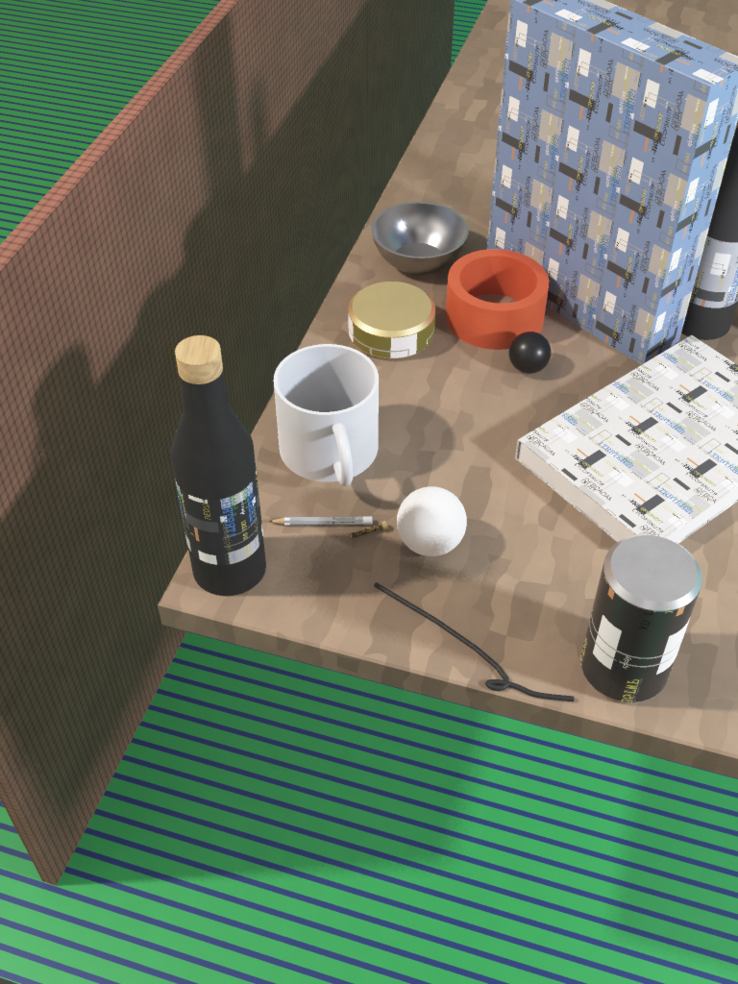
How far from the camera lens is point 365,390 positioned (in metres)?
0.996

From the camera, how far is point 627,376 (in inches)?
40.88

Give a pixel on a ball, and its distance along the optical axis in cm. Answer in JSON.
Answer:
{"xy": [529, 352], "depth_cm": 104.9}

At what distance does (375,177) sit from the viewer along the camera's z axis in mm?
2176

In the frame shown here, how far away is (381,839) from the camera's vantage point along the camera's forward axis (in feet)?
4.883

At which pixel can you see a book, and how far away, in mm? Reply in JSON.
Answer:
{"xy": [648, 446], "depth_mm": 977}

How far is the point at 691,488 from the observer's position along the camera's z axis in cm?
94.4

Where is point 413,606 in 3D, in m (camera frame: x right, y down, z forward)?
(0.035, 0.091, 0.887)

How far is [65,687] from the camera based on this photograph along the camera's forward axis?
4.389ft

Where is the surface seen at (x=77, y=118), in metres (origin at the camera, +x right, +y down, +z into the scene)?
(-0.708, -0.906, 2.730)

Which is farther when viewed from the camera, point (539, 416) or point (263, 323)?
point (263, 323)

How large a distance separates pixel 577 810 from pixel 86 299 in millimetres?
920

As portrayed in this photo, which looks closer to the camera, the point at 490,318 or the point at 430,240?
the point at 490,318

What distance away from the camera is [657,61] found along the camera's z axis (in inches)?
35.37

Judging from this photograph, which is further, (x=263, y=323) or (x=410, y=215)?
(x=263, y=323)

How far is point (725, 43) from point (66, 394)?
1.011 m

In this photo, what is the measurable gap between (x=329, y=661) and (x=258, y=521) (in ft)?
0.404

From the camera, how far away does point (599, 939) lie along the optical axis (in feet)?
4.594

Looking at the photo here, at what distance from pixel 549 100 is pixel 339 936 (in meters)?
1.007
